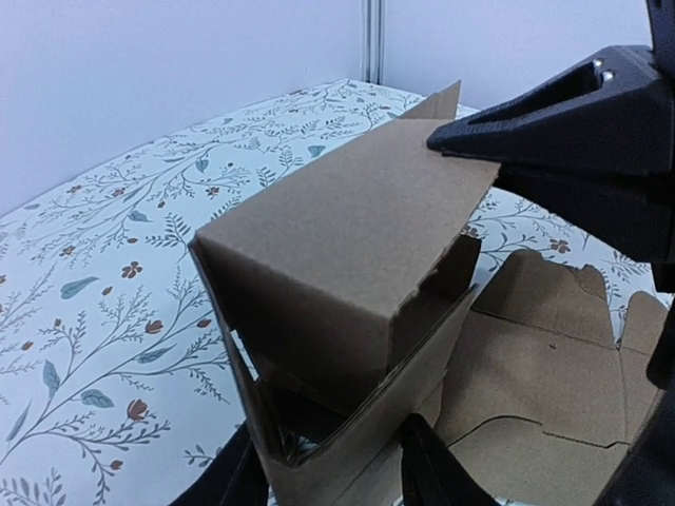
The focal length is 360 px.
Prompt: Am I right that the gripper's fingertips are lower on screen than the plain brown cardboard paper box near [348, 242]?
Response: yes

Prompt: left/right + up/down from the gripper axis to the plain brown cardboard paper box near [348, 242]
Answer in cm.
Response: right: 0.3 cm, up: 5.6 cm

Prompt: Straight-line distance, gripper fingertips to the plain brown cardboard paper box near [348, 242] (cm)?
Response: approx. 5.6 cm

